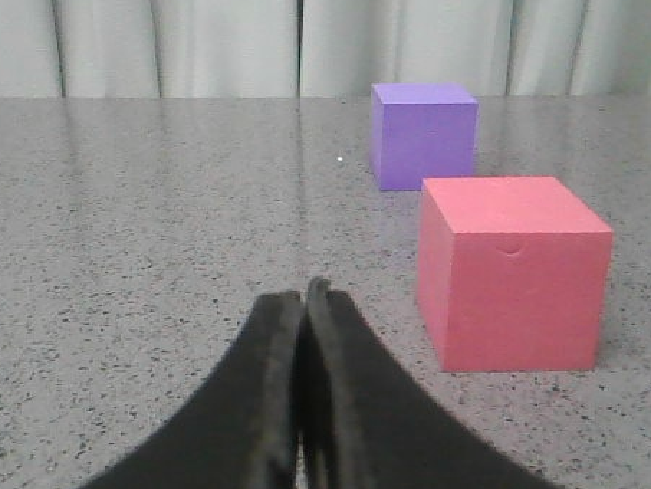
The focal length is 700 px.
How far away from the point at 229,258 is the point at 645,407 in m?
0.206

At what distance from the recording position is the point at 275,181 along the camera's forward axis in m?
0.483

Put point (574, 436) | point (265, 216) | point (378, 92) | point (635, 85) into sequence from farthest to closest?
point (635, 85)
point (378, 92)
point (265, 216)
point (574, 436)

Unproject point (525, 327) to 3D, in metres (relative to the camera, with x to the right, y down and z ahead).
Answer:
(0.077, 0.031, 0.281)

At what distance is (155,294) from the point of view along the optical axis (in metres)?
0.341

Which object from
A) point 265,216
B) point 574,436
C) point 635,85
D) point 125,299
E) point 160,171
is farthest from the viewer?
point 635,85

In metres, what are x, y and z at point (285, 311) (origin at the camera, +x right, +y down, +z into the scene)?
(-0.006, 0.010, 0.111)

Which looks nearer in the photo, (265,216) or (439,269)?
(439,269)

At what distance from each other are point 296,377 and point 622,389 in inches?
8.48

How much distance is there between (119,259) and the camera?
0.374 metres

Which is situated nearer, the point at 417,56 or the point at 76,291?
the point at 76,291

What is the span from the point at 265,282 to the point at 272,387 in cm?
26.7

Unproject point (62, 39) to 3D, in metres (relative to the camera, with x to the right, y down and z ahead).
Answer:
(-0.262, -0.203, 0.681)

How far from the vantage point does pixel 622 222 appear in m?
0.427

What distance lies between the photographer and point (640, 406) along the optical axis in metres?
0.271

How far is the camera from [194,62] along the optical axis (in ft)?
2.275

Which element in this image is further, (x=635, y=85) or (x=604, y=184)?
(x=635, y=85)

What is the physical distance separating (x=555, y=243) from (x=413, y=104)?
0.201 m

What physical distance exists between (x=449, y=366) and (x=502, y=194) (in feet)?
0.241

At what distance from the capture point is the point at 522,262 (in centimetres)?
26.9

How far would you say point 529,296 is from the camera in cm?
27.6

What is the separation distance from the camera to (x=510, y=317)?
0.915 ft

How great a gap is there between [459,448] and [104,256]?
33.1 centimetres
